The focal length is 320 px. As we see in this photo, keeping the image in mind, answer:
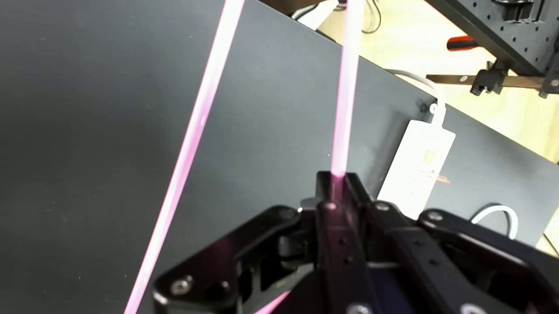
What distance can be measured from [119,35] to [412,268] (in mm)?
319

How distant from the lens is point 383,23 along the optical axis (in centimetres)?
127.6

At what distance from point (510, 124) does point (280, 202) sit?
70.42 inches

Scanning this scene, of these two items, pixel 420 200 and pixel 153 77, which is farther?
pixel 420 200

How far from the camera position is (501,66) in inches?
20.66

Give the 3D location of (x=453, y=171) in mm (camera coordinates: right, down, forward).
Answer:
(276, 20, 514)

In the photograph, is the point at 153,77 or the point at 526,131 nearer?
the point at 153,77

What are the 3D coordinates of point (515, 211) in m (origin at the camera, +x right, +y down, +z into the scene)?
(0.440, 0.099, 0.604)

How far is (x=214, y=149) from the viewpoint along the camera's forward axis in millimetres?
363

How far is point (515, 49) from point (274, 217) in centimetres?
48.3

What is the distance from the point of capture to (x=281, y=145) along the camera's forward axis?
0.39m

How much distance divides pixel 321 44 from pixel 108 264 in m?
0.34

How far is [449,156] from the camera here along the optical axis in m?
0.50

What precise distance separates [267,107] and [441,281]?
1.014 feet

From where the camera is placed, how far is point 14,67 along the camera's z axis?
0.28m

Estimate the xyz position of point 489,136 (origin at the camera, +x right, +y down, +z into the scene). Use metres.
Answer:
(0.337, -0.036, 0.518)

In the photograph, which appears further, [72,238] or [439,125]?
[439,125]

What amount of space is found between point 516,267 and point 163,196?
0.33m

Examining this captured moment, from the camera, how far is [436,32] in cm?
137.2

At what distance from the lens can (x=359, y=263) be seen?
88 millimetres

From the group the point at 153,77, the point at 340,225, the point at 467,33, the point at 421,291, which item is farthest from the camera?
the point at 467,33

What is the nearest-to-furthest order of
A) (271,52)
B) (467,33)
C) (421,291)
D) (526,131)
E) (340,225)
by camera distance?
(421,291) → (340,225) → (271,52) → (467,33) → (526,131)

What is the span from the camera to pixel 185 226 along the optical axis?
37.6cm
